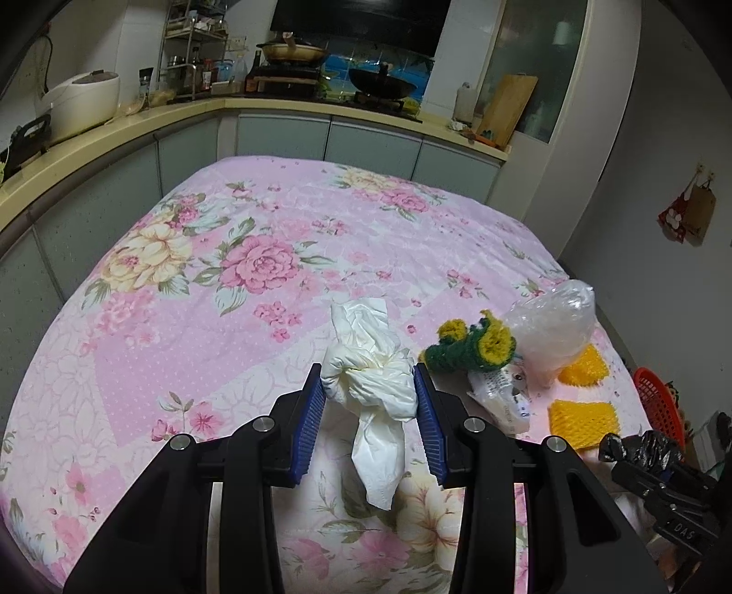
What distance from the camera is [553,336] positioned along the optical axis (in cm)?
16.9

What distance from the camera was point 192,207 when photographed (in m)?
0.283

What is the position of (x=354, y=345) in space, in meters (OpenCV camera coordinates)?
(-0.005, 0.019, 0.125)

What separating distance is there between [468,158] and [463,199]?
0.674m

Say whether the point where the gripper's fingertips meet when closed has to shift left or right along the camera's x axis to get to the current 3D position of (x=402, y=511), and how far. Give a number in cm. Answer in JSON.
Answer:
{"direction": "right", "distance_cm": 2.0}

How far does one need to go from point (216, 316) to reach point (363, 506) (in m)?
0.164

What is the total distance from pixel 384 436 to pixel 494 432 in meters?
0.053

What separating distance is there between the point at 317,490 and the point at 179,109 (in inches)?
34.72

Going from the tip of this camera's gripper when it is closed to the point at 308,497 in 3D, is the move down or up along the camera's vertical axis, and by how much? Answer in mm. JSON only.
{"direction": "down", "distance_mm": 65}

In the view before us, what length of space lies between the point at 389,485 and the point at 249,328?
0.145 meters

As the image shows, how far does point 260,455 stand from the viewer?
0.063 metres

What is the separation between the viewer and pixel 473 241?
14.85 inches

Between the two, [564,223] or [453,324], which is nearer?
[453,324]

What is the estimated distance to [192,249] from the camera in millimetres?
235

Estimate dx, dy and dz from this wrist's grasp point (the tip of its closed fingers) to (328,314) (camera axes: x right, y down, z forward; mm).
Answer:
(-28, -27, 89)

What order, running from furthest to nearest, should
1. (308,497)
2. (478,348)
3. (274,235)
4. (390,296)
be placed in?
(274,235) > (390,296) > (478,348) > (308,497)

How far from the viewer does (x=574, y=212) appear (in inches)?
34.52

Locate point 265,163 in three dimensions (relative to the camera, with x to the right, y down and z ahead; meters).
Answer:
(-0.166, -0.233, 0.406)

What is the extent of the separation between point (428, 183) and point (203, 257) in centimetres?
104.8

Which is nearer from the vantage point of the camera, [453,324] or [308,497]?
[308,497]

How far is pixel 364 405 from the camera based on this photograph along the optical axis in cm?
11.0

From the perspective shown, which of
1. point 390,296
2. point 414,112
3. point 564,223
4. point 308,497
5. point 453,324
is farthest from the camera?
point 414,112

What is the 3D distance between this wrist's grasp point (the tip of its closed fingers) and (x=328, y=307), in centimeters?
10.3

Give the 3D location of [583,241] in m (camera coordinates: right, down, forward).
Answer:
(1.867, -0.537, 1.843)

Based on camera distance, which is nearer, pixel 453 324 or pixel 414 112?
pixel 453 324

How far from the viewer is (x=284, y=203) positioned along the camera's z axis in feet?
1.089

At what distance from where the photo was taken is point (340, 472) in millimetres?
133
